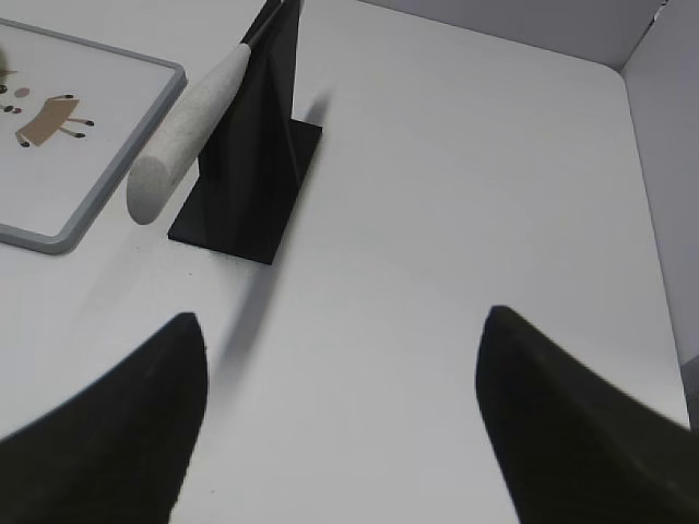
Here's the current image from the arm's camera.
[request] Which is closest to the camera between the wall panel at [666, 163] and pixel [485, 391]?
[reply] pixel [485, 391]
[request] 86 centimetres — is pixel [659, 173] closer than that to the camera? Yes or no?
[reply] yes
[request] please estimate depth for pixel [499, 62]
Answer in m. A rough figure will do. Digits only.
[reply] 0.58
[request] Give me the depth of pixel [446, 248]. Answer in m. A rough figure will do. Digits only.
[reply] 0.41
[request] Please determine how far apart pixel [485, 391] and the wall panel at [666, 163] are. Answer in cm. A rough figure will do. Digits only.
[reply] 45
